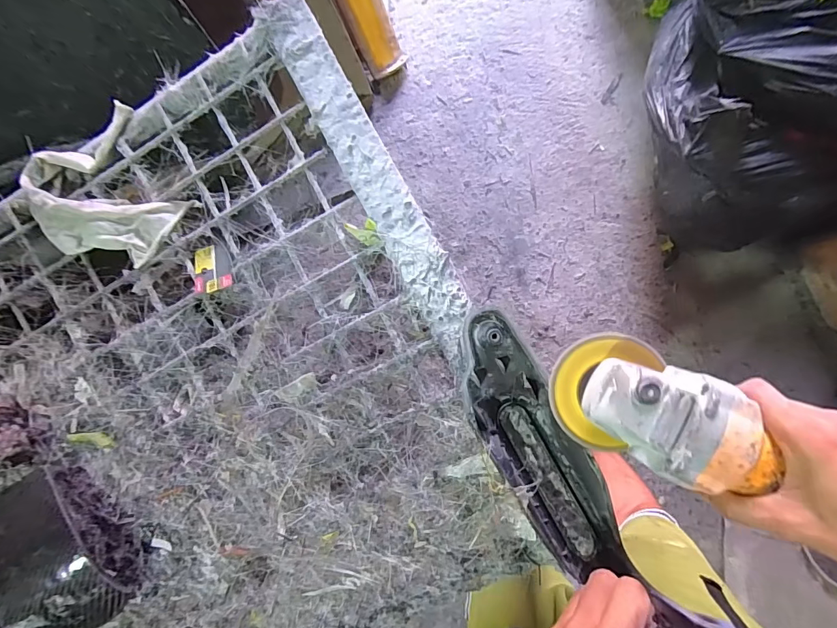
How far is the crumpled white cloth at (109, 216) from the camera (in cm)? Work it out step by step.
Endpoints: (55, 150), (137, 269)
Actual span ≈ 15.5 cm
Span in pixels = sqrt((137 - 55)^2 + (269 - 150)^2) = 145 px
Focal length ≈ 430 px
Depth = focal length * actual span / span in pixels = 430 * 15.5 / 145 = 46.0 cm
